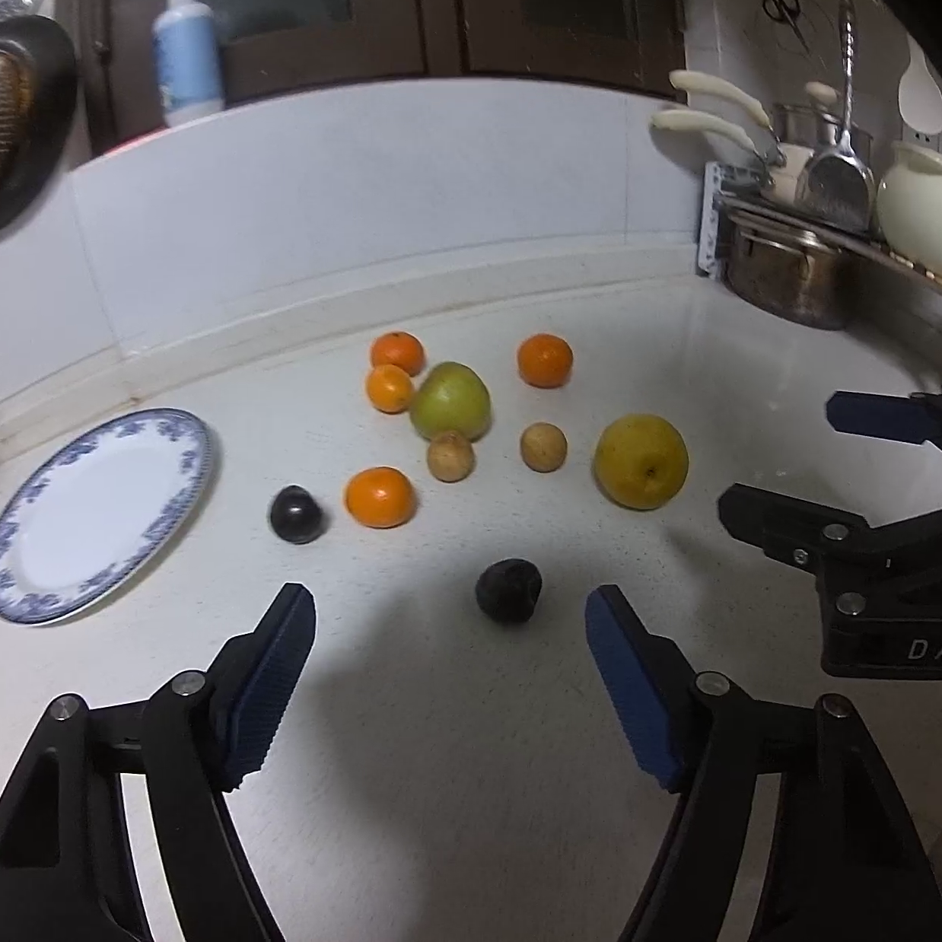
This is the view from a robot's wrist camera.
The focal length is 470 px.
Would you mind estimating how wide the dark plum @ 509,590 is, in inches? Approximately 1.0 in.
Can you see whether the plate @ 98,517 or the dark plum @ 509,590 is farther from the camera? The plate.
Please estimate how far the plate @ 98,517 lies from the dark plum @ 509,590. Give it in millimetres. Approximately 277 mm.
